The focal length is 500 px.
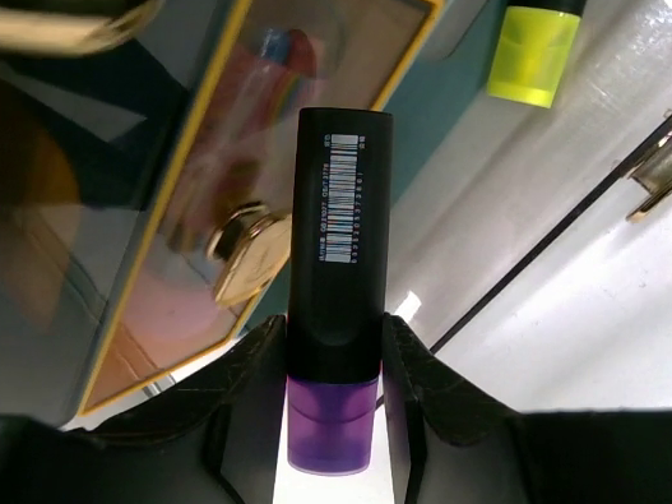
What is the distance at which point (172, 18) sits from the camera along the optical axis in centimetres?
8.6

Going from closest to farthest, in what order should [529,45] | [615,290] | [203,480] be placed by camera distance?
[203,480] → [529,45] → [615,290]

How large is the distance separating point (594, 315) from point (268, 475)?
0.161 m

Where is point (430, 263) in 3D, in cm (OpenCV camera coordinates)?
(4.8, 0.6, 25.2)

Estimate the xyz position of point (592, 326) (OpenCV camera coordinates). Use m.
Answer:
(0.112, 0.032, 0.213)

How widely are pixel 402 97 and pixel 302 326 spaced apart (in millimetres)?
145

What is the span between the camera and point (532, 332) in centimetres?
23.0

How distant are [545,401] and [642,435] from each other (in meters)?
0.225

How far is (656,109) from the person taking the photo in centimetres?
18.3

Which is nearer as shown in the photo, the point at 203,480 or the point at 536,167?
the point at 203,480

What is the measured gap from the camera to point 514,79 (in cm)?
18.7

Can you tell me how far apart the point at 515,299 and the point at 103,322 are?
17.4 cm

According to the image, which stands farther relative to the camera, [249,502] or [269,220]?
[269,220]

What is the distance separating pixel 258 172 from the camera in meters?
0.142

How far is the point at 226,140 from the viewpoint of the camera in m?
0.123

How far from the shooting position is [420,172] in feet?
0.799

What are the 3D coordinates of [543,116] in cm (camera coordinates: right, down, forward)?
(8.6, -5.6, 20.6)

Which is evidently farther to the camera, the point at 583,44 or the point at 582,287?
the point at 582,287

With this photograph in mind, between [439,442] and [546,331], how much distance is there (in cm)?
19.0

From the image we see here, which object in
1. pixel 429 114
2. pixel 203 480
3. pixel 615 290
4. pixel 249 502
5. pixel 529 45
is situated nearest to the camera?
pixel 203 480

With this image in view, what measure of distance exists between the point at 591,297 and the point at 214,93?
17.9 centimetres

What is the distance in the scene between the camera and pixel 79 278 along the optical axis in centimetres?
12.3

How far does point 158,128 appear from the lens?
10.2 cm
